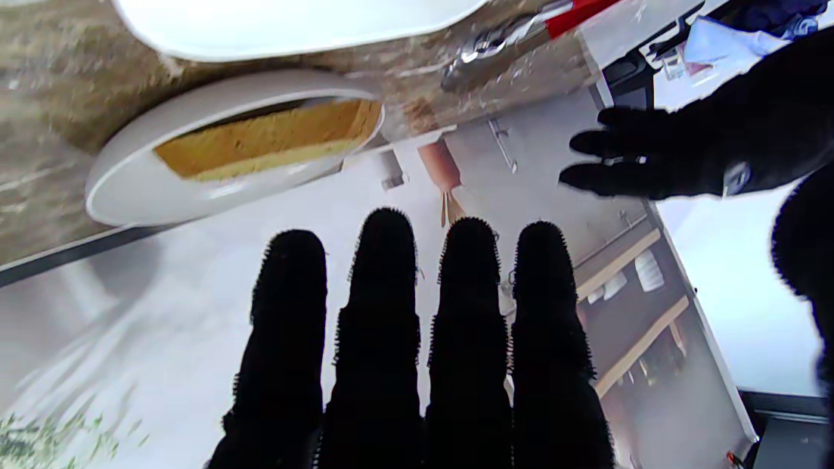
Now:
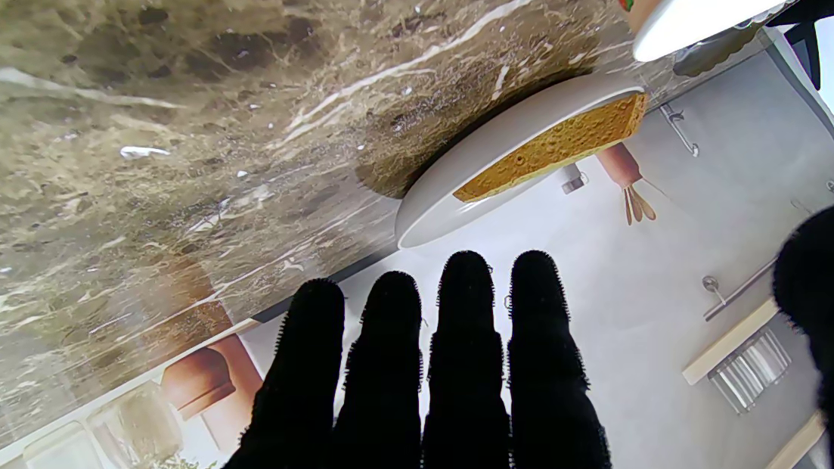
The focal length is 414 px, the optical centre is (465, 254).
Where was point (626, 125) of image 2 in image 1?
[350, 127]
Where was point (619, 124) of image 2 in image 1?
[343, 125]
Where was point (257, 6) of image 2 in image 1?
out of view
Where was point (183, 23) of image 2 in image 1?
out of view
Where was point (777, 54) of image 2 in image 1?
[597, 93]
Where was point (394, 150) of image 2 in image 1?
[31, 109]
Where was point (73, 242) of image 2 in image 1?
out of view
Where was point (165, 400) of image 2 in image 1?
out of view
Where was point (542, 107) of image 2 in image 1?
[227, 91]
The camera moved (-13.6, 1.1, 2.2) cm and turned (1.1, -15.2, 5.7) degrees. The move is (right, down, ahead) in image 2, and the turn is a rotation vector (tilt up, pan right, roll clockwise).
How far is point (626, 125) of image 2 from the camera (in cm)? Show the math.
Same point in image 1: (350, 127)
Lens distortion: small
With the camera's turn undone = (350, 127) rotated by (-1.1, 15.2, -5.7) degrees = (452, 147)
Shift in x = 452 - 626 = -174 px
Pixels from centre = 452 - 465 = -13 px
Depth = (focal length * move right - pixels from centre * move ahead) / shift = (414 * (-13.6) - (-13) * 2.2) / (-174) = (-5630.4 - (-28.6)) / (-174) = -5601.8 / (-174) = 32.2 cm
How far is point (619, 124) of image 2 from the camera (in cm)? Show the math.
Same point in image 1: (343, 125)
Lens distortion: small
With the camera's turn undone = (343, 125) rotated by (-1.1, 15.2, -5.7) degrees = (445, 146)
Shift in x = 445 - 619 = -174 px
Pixels from centre = 445 - 465 = -20 px
Depth = (focal length * move right - pixels from centre * move ahead) / shift = (414 * (-13.6) - (-20) * 2.2) / (-174) = (-5630.4 - (-44)) / (-174) = -5586.4 / (-174) = 32.1 cm
